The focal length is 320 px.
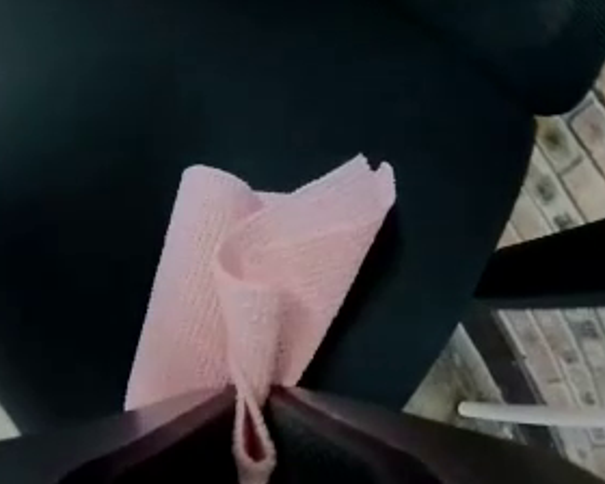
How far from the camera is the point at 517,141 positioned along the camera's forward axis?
10.58 inches

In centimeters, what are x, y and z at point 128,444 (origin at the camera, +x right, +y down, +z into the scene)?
(-3.4, 4.2, 5.6)

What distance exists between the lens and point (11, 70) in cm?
15.1

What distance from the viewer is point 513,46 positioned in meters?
0.259

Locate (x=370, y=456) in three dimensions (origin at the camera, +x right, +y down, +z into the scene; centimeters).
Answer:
(1.6, 4.6, 6.4)

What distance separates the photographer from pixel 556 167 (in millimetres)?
424

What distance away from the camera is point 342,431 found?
7.4 centimetres

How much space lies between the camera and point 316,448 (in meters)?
0.079

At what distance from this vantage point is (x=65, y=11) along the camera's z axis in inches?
6.78

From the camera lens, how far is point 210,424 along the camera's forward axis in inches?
3.19

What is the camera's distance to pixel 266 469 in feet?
0.310
